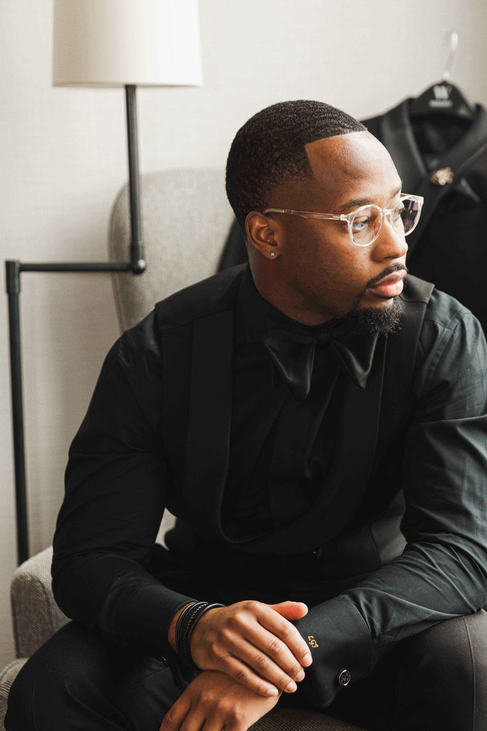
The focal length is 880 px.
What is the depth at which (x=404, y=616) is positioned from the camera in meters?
1.07

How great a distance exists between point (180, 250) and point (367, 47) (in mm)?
665

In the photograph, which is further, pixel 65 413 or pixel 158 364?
pixel 65 413

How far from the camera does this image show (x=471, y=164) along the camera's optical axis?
1691mm

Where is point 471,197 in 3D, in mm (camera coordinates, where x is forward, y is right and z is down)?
(1660, 430, -317)

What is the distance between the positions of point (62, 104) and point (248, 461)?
1003 millimetres

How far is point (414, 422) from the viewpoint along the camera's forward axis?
4.05 feet

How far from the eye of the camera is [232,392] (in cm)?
130

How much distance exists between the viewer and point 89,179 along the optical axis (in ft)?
6.35

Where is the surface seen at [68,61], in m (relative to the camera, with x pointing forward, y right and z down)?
(1.58, -0.31, -0.54)

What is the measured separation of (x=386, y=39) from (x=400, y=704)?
1.49 metres

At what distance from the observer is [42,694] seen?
111 centimetres

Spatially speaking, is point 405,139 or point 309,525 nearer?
point 309,525

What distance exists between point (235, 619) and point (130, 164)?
0.98m

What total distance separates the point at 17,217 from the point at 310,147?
0.90m

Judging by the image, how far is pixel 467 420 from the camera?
47.4 inches

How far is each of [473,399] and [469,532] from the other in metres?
0.19

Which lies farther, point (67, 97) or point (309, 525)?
point (67, 97)

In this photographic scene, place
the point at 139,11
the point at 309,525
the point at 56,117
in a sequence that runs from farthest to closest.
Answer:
the point at 56,117
the point at 139,11
the point at 309,525

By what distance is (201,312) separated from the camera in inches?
53.4

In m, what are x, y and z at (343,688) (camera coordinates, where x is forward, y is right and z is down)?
(1.13, 0.13, 0.42)

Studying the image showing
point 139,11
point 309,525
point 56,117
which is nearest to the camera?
point 309,525

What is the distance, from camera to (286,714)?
1157mm
